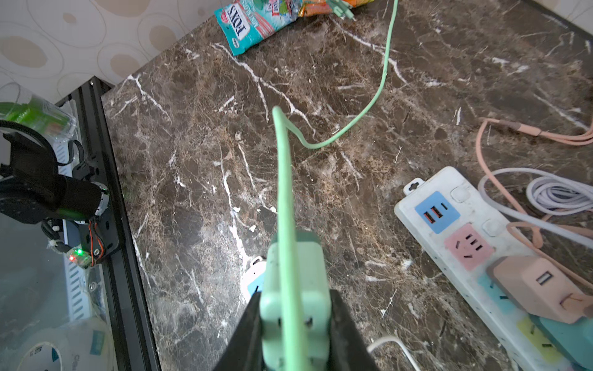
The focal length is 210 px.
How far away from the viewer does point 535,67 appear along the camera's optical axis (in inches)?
11.08

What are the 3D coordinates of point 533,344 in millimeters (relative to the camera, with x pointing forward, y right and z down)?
(186, 212, 135)

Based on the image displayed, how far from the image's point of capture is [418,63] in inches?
12.59

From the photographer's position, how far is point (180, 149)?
1.228 feet

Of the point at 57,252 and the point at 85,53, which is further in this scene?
the point at 85,53

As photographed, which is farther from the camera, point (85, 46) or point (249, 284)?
point (85, 46)

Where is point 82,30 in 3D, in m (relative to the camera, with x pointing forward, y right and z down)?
(0.422, -0.435, -0.291)

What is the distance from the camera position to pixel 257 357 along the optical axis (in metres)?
0.069

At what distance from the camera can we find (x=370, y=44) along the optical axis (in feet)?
1.145

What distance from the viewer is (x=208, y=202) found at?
332 mm

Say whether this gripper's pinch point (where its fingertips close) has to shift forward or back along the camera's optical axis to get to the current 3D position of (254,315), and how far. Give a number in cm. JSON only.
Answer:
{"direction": "back", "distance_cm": 1.8}

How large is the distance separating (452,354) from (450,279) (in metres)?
0.070

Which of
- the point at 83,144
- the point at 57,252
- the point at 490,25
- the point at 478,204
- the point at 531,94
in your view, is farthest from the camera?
the point at 83,144

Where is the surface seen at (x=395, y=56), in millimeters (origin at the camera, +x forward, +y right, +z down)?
(332, 158, -191)

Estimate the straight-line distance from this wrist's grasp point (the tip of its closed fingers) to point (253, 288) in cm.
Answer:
17.9

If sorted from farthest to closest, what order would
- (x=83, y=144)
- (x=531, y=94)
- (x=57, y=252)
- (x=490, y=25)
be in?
(x=83, y=144) > (x=57, y=252) > (x=490, y=25) > (x=531, y=94)

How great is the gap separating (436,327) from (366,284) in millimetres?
80

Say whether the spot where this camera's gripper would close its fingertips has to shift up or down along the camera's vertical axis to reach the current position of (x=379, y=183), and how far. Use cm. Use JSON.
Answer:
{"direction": "up", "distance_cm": 5.1}

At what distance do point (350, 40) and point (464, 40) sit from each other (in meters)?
0.170

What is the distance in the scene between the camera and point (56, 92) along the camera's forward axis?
474mm

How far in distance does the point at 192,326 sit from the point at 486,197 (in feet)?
1.281

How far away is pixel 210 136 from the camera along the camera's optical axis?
36.7cm

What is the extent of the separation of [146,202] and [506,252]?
1.618 feet

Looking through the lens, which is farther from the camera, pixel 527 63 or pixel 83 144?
pixel 83 144

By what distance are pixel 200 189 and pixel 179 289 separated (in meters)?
0.141

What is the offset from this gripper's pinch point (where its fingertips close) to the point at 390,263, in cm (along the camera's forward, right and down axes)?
(15.9, 11.6, 4.1)

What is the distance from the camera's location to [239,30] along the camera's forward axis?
397 mm
